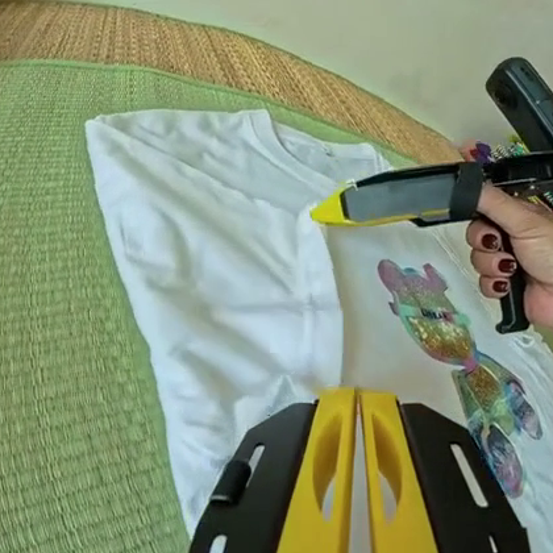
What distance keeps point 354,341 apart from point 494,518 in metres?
0.216

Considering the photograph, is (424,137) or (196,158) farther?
(424,137)

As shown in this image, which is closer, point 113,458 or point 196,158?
point 113,458

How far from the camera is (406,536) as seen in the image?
58 millimetres

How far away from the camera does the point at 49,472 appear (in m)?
0.137

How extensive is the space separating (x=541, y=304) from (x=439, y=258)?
0.247 metres

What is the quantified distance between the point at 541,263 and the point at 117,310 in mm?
249

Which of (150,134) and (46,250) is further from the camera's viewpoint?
(150,134)

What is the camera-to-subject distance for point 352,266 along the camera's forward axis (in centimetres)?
33.6

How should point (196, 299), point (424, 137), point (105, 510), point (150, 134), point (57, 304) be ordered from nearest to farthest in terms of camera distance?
1. point (105, 510)
2. point (57, 304)
3. point (196, 299)
4. point (150, 134)
5. point (424, 137)

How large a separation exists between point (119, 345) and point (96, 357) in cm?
1.5

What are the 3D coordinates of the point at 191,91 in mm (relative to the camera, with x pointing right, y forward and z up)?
(-105, 430, 222)

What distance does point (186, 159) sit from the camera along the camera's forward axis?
12.98 inches

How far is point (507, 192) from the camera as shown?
0.199m

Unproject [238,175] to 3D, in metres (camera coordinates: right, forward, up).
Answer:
(-0.036, 0.350, 0.093)

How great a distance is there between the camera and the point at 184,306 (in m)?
0.224

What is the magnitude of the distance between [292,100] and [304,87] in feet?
0.312

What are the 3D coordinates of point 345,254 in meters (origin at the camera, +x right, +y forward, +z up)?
(0.062, 0.345, 0.021)

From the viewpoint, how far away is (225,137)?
387 millimetres

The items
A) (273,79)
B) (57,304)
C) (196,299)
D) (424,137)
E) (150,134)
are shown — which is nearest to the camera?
(57,304)

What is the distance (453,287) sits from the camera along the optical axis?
41.4 cm

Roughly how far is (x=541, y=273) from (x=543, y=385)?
11.68 inches

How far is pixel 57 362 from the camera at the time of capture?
174 millimetres
